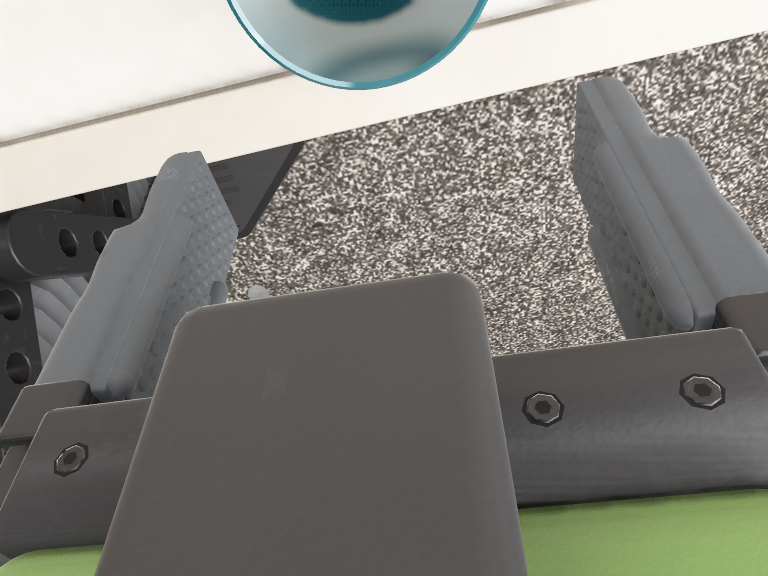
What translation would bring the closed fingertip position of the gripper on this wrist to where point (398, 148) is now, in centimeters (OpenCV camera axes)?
(2.8, -25.5, 104.8)

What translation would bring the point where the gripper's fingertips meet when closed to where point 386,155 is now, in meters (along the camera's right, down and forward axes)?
(0.003, -0.243, 1.057)

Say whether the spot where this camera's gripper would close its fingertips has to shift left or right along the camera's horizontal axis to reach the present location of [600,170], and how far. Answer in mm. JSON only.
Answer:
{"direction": "right", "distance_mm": 42}

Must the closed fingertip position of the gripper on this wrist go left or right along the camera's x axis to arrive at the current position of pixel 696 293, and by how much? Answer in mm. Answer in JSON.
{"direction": "right", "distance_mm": 46}

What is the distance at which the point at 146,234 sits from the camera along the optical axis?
12.7cm

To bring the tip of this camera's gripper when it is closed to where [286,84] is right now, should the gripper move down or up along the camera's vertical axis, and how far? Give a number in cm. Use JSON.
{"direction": "up", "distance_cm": 7.9}

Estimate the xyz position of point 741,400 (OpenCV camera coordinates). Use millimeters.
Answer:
(40, 12, 64)

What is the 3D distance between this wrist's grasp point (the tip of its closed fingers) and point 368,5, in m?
0.134

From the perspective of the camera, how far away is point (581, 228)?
1393 mm

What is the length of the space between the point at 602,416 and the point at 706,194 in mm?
58

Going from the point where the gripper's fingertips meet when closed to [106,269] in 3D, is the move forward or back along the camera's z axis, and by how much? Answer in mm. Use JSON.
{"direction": "back", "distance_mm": 34}

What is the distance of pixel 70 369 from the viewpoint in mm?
102

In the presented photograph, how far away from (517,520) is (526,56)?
0.320 metres

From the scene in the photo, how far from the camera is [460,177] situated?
4.148 feet

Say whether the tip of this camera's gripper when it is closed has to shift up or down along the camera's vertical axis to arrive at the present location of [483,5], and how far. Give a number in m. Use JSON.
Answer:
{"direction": "up", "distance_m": 0.061}

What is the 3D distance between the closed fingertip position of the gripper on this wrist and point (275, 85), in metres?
0.192

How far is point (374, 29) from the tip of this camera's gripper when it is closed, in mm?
110

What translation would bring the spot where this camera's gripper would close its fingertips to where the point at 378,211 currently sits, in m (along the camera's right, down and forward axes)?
(-0.014, -0.139, 1.156)

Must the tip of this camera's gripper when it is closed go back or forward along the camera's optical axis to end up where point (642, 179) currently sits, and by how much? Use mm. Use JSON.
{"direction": "back", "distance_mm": 46}

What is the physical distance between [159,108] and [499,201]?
3.513ft
